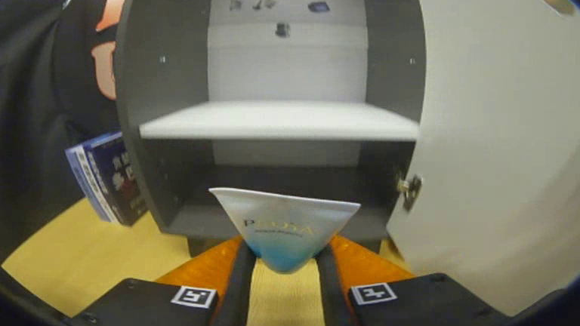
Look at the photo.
less depth (the cabinet near <278, 61> vs the spot at <102, 63>)	the cabinet near <278, 61>
real distance the spot at <136, 10> to the cabinet near <278, 61>	35.7cm
depth order the spot at <220, 101> vs the spot at <184, 292> - farther	the spot at <220, 101>
measured distance the spot at <102, 63> to the spot at <210, 47>	57.7cm
estimated 3D distance, the spot at <133, 96> to the spot at <184, 292>	30.9cm
d(the spot at <220, 101>, the spot at <93, 93>)	67.1cm
